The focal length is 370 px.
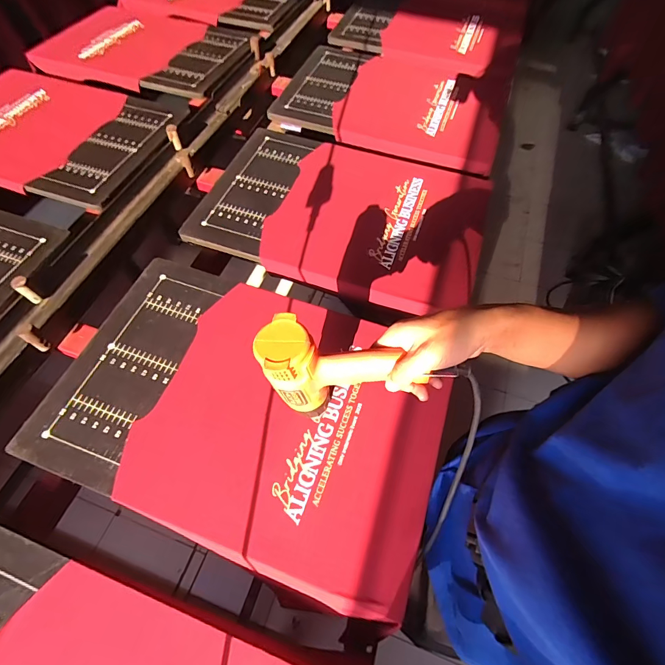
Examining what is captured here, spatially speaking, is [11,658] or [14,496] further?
[14,496]

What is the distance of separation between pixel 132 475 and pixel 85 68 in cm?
129.7

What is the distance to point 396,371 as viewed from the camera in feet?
1.22

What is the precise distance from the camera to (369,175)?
33.87 inches

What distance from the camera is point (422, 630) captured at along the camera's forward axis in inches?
21.65

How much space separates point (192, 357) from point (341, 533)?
14.11 inches

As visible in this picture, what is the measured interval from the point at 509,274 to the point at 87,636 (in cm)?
218.9

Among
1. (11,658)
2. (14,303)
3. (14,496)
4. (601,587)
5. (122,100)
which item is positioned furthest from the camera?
(14,496)

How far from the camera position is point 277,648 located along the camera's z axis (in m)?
0.45

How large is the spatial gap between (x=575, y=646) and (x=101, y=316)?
1711 millimetres

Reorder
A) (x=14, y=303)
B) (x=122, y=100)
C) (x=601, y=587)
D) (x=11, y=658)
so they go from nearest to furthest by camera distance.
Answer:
(x=601, y=587) → (x=11, y=658) → (x=14, y=303) → (x=122, y=100)

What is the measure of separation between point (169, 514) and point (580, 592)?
18.36 inches

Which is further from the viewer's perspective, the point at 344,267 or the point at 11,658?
the point at 344,267

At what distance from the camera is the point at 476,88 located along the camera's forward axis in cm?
125.4

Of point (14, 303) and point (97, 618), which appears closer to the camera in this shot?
point (97, 618)

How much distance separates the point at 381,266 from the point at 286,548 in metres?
0.52

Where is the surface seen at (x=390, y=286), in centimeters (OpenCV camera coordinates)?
(11.1, -8.8, 71.1)

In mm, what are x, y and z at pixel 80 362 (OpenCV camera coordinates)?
(-417, 51, 599)

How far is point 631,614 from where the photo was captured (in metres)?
0.22

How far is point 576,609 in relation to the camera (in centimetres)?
23.7

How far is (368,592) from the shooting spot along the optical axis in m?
0.46

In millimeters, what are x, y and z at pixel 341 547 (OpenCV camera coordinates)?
(12, 288, 488)

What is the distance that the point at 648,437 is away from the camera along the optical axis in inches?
9.53
